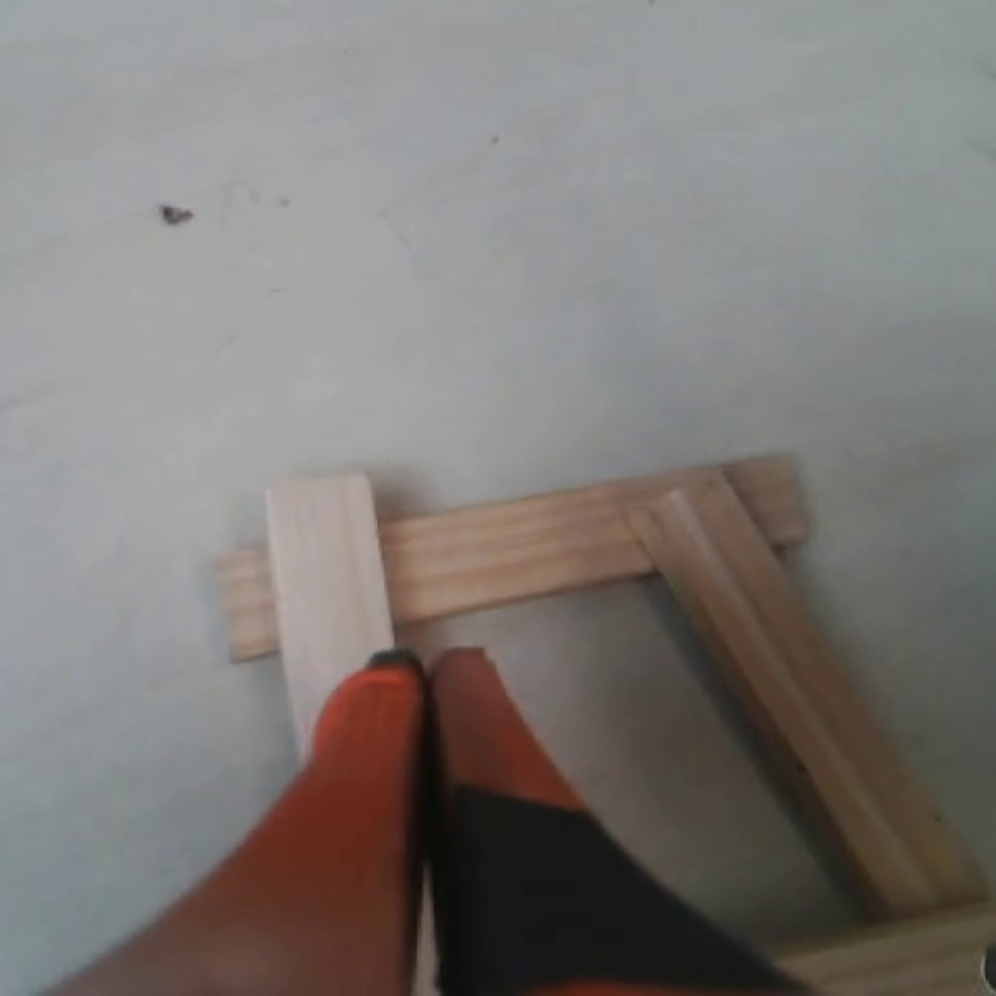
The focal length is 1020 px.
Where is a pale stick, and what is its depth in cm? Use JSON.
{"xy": [330, 592], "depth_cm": 16.8}
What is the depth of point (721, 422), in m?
0.205
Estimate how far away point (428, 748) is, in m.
0.099
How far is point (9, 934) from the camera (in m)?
0.149
